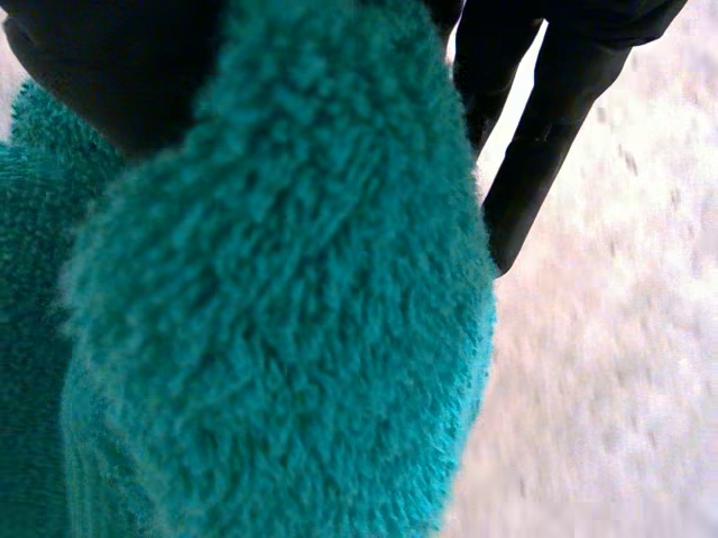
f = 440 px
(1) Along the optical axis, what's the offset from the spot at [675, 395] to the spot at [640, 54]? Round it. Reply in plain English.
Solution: Subtracting the depth of the spot at [675, 395] from that of the spot at [640, 54] gives 17 cm.
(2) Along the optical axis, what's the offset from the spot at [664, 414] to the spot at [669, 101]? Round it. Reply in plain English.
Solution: Subtracting the depth of the spot at [664, 414] from that of the spot at [669, 101] gives 15 cm.
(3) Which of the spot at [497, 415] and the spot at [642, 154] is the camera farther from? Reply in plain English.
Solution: Of the pair the spot at [497, 415] and the spot at [642, 154], the one farther out is the spot at [642, 154].
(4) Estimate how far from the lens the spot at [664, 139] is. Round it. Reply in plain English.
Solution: The spot at [664, 139] appears at a camera distance of 61 cm.
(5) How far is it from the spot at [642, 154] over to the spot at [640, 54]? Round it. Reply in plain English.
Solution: The straight-line distance between the spot at [642, 154] and the spot at [640, 54] is 18 cm.
